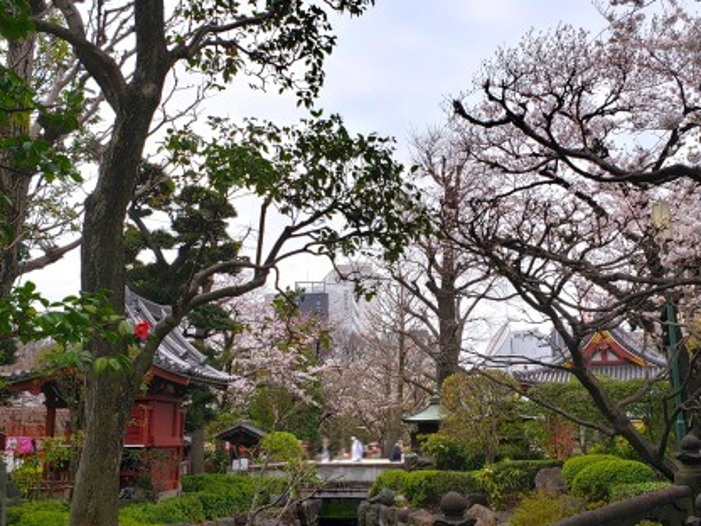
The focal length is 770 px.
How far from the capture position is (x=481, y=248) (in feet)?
25.8

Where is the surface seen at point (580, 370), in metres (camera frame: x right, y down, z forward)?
(2.31, 1.08, 7.61)

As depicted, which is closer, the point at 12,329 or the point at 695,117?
the point at 12,329

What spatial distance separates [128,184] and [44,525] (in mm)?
9309

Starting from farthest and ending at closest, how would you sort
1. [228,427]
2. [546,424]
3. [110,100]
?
1. [228,427]
2. [546,424]
3. [110,100]

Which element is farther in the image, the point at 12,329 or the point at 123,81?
the point at 123,81

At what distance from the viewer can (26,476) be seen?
19.9 meters

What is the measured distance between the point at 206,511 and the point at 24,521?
8.85 m

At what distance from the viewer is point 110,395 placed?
781 centimetres

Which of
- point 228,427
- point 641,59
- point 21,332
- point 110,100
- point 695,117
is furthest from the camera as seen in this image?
point 228,427

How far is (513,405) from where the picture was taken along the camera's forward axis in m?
27.1

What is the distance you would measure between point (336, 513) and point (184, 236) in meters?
15.4

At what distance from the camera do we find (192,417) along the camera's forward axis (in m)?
28.6

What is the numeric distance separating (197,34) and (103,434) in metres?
4.52

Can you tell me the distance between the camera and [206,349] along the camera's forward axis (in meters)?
32.3

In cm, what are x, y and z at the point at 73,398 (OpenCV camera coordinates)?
(-761, 374, 2140)

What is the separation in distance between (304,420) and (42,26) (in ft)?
117

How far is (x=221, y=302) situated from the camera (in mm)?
32239

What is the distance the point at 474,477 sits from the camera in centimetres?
2603

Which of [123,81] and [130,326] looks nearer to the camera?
[130,326]

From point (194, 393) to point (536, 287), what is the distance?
2216 centimetres

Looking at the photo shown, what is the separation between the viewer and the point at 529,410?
27279 millimetres

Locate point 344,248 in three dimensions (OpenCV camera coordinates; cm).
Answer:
(-7, -17, 936)
